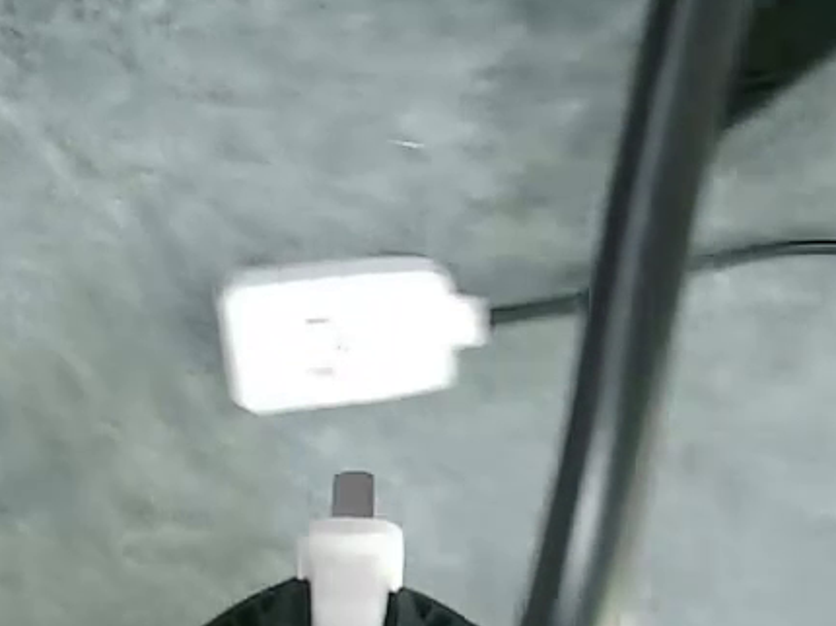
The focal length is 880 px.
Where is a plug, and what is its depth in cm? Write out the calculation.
Pixel: (360, 331)
Edge pixels: (347, 261), (361, 400)
Size in pixels = √((361 − 347)² + (400 − 261)²) = 140 px
Physical size ≈ 3.2 cm
Depth = focal length × physical size / size in pixels = 880 × 3.2 / 140 = 20.1 cm
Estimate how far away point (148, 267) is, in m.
0.20
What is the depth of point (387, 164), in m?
0.20
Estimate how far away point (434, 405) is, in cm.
23.1
